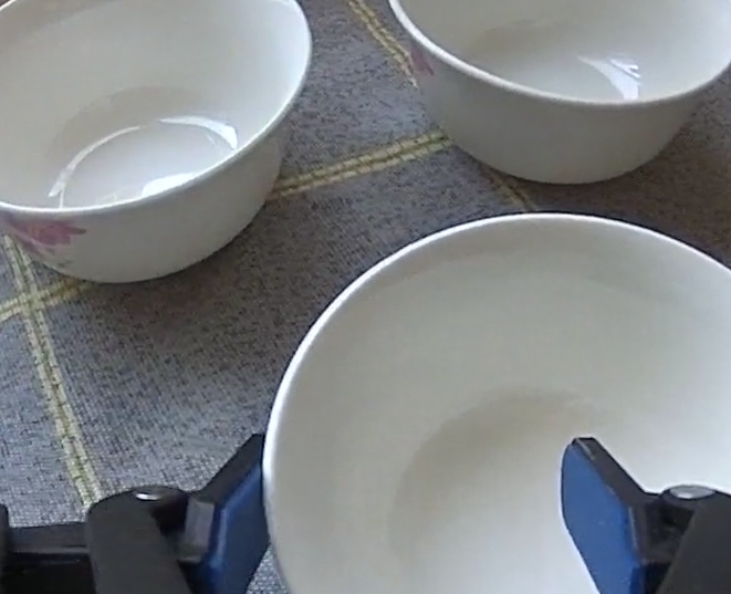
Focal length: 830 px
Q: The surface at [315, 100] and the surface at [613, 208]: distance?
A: about 107 mm
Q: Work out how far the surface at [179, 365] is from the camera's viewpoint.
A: about 219 mm
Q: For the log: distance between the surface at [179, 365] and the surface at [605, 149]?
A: about 131 mm
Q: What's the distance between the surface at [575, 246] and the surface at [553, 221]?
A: about 7 mm
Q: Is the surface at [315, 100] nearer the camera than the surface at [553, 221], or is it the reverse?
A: the surface at [553, 221]
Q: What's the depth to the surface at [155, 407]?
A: about 211 mm
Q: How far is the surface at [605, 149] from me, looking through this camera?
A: about 221 mm
